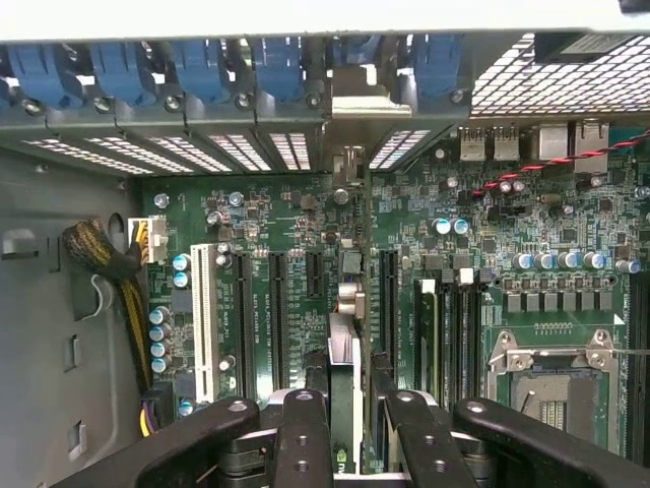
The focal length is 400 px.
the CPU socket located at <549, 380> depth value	22.6 cm.
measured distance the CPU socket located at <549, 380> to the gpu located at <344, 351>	15.5 cm.
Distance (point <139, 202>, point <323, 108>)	15.0 cm.
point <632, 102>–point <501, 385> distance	15.5 cm.
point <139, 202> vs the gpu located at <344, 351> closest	The gpu located at <344, 351>.
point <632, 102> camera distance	16.9 cm.
